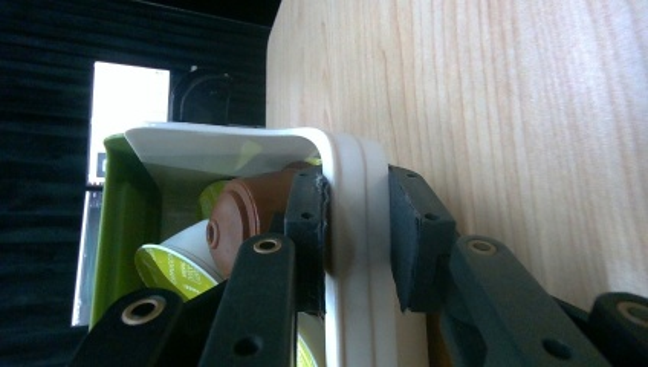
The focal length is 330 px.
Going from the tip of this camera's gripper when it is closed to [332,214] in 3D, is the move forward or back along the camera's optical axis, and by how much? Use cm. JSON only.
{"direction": "back", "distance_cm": 2.9}

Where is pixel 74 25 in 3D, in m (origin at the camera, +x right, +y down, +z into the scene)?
(-1.362, -0.864, 1.792)

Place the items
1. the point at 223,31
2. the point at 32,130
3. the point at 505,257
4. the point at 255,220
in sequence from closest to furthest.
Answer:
1. the point at 505,257
2. the point at 255,220
3. the point at 32,130
4. the point at 223,31

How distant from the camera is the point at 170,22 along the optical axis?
1932 millimetres

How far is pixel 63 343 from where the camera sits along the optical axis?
1.604 metres

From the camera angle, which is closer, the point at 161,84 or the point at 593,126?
the point at 593,126

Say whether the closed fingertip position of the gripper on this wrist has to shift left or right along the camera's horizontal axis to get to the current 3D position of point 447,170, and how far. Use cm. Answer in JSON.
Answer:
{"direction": "right", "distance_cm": 4.2}

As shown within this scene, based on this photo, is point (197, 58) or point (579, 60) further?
point (197, 58)

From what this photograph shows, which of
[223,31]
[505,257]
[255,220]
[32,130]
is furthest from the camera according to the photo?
[223,31]

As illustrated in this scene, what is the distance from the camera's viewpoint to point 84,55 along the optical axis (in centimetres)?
178.7

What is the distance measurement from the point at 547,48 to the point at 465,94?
0.034 meters

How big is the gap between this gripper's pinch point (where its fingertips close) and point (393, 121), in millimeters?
83

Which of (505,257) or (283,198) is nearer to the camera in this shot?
(505,257)

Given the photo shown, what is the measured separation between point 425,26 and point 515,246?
107 millimetres

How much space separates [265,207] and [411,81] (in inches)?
4.43

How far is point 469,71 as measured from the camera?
130 mm

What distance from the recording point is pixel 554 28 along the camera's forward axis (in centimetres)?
9.9

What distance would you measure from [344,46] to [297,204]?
0.200 metres

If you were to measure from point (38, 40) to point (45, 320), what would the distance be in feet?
4.692

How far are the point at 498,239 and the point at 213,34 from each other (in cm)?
221.0

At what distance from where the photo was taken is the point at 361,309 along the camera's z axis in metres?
0.082

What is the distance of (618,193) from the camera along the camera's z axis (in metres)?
0.082

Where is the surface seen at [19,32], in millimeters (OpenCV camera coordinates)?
(-1579, -782, 1711)

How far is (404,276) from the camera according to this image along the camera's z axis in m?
0.079

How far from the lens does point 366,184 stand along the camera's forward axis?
8.9cm

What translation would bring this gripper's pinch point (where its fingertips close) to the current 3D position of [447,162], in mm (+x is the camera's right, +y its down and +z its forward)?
(42, -16, 27)

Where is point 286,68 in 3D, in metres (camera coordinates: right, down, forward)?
(-0.047, -0.144, 0.411)
